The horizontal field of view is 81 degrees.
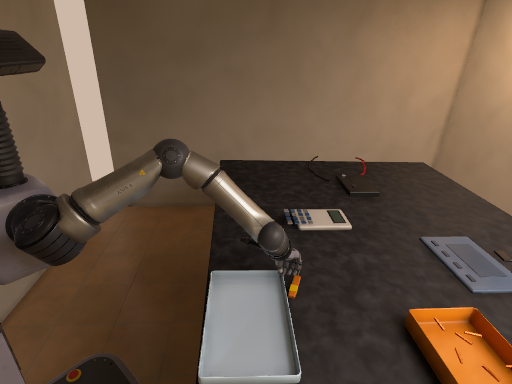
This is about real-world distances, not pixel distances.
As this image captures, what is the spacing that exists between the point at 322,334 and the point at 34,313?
1.691 m

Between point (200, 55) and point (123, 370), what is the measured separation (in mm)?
2052

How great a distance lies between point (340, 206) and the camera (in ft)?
4.403

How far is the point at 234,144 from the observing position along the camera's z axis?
2.596m

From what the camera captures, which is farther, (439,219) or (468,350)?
(439,219)

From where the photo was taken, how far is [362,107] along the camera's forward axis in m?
2.535

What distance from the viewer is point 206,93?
2400 millimetres

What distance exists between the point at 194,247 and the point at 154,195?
2.560 feet

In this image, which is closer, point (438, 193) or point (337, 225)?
point (337, 225)

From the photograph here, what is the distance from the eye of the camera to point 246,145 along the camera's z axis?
2.607 meters

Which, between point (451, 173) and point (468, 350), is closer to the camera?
point (468, 350)

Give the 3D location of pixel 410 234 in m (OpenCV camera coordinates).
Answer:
(0.591, 0.163, 1.155)

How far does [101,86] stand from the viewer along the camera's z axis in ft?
7.625

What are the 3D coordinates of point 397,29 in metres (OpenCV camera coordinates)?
(1.076, -1.236, 2.296)

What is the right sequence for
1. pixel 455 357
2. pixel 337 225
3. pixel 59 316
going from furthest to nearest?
1. pixel 59 316
2. pixel 337 225
3. pixel 455 357

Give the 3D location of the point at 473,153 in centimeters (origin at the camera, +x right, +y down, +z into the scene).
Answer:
(169.7, -30.0, 235.5)

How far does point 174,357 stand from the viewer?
1.456 m

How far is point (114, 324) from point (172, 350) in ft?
1.226

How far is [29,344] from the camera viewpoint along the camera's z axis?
1489 mm

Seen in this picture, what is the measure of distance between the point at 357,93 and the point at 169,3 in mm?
1574

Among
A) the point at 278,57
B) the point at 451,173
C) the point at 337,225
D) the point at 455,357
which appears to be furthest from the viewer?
the point at 451,173

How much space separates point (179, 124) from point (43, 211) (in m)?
2.010

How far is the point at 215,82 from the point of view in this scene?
236.9 cm
